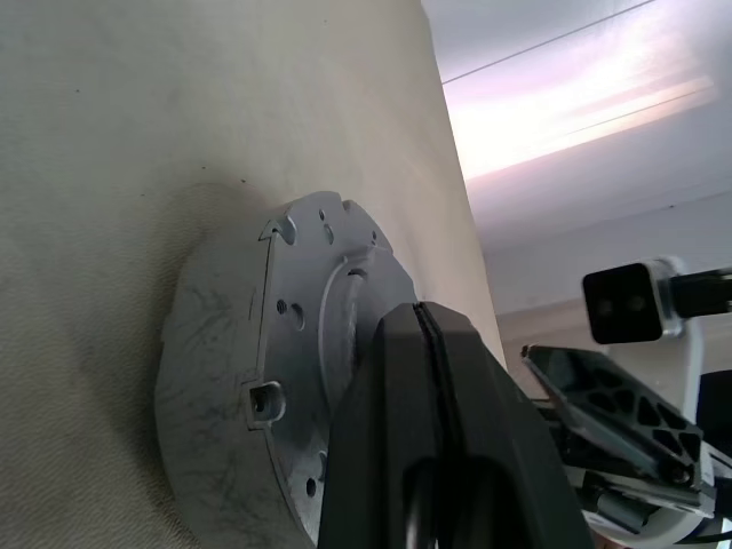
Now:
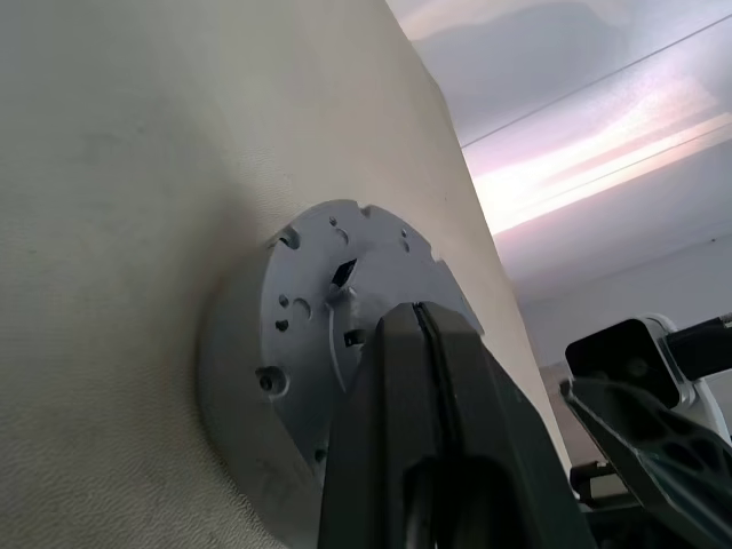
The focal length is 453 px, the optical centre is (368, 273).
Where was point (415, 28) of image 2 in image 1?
out of view
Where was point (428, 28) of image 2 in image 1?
out of view
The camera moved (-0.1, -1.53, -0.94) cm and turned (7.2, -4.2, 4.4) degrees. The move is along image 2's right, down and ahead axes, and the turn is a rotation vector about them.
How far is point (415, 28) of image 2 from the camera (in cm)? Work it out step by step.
In image 1: out of view, so can't triangulate
Depth by eye ≈ 60.8 cm
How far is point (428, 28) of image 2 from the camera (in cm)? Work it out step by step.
In image 1: out of view, so can't triangulate
Depth by eye ≈ 61.1 cm
